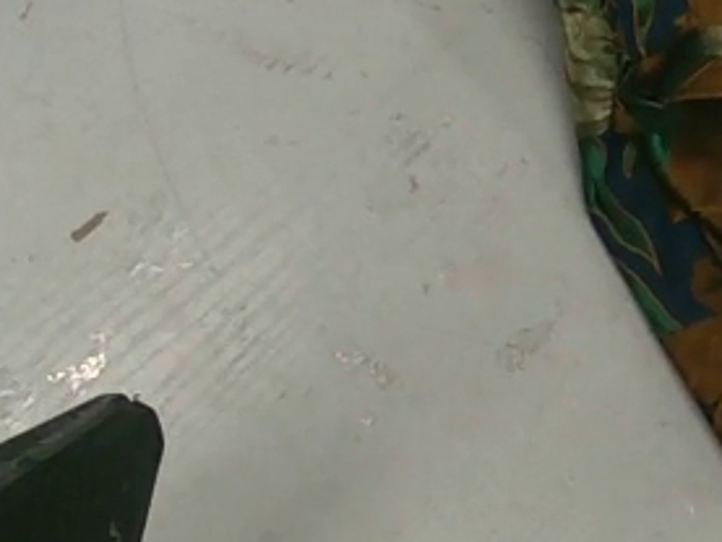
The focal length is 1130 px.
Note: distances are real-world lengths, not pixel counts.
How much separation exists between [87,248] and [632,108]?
17.4 centimetres

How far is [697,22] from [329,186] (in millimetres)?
139

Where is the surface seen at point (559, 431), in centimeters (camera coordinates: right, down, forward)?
(6.5, 5.3, 36.4)

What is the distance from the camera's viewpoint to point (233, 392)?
1.162 ft

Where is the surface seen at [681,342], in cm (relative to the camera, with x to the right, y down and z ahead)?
(10.7, 2.4, 36.5)

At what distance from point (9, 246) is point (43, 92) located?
48 mm

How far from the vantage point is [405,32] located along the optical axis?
1.236 feet

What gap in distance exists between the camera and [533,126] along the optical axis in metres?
0.377

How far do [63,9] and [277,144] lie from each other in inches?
3.00

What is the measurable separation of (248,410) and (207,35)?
0.391 feet

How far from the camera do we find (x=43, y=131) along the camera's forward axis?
35.8 centimetres

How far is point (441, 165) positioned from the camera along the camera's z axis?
1.220 feet

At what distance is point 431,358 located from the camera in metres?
0.363

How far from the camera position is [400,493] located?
0.356m

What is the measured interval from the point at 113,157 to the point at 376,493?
131 millimetres

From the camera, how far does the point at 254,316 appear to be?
35.8cm

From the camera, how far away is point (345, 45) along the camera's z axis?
374mm

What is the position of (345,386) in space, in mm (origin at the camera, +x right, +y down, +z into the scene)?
(-4, 37, 358)
